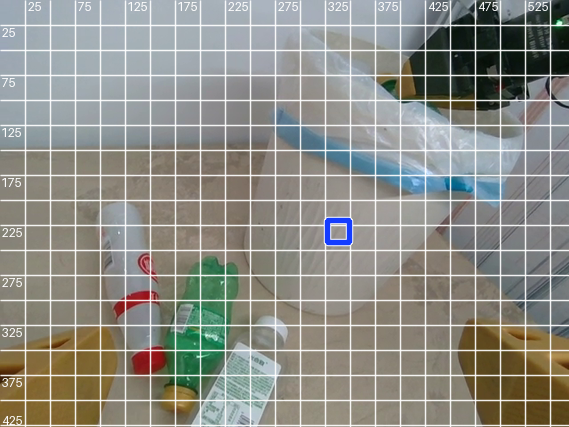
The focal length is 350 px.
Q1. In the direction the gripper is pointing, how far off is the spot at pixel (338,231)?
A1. Approximately 25.3 centimeters.

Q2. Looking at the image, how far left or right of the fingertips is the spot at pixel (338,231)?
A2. Right 5.8 centimeters.

